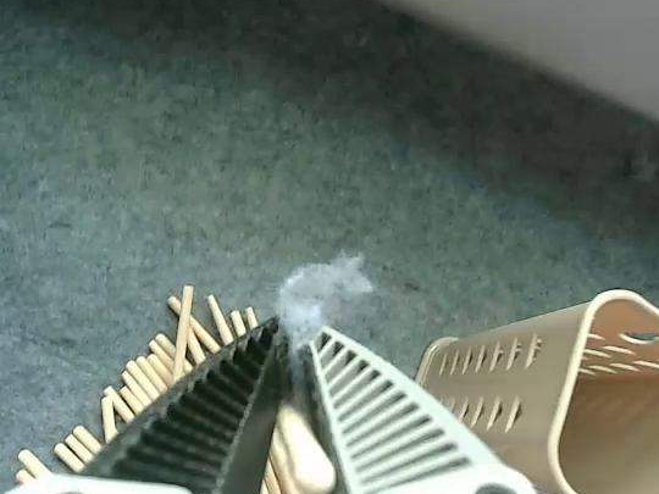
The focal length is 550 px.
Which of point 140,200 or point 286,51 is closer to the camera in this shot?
point 140,200

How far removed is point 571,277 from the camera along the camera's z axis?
0.377 meters

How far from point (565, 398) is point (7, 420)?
27.3cm

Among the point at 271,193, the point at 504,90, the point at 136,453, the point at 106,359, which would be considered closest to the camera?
the point at 136,453

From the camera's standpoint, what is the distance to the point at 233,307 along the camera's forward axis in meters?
0.327

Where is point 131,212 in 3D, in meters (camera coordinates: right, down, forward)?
(-0.120, -0.021, 0.331)

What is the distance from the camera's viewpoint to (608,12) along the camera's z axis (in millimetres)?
358

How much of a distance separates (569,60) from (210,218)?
0.279 metres

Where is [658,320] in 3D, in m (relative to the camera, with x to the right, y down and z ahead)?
(0.122, 0.027, 0.209)

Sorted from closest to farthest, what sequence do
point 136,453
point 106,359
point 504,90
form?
1. point 136,453
2. point 106,359
3. point 504,90

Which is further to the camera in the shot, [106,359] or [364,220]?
[364,220]

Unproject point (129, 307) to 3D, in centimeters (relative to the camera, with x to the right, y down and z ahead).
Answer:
(-11.6, 3.5, 31.6)

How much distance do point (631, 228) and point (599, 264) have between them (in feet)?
0.128

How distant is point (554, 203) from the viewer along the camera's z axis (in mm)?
389

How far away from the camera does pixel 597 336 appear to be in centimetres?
24.3

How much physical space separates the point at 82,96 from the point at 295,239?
16.1cm

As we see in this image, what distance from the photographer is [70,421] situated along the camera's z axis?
0.966 ft

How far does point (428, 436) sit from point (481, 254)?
29.1 cm

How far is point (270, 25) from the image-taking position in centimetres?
38.0

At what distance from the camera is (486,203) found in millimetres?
380

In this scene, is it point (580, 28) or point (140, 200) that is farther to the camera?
point (580, 28)

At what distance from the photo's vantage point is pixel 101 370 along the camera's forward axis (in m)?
0.304

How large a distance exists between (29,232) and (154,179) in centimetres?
7.7
